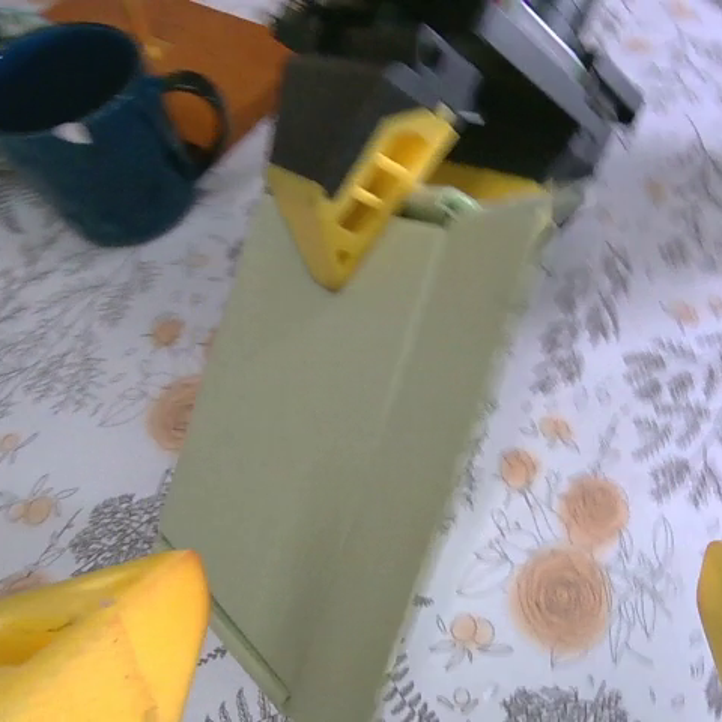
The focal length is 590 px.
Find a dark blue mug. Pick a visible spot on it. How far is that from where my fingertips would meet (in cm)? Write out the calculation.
Where the fingertips would meet: at (452, 576), depth ≈ 9.4 cm
Dark blue mug: at (66, 101), depth ≈ 32.9 cm
Forward = object depth - fingertip depth = 32.9 - 9.4 = 23.5 cm
Right of the fingertips ≈ -21.4 cm
Down from the fingertips ≈ -18.2 cm
Distance = √(forward² + right² + down²) = √(23.5² + (-21.4)² + (-18.2)²) = 36.6 cm
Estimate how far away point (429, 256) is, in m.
0.15
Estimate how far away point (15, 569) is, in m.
0.26
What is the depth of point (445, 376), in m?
0.14
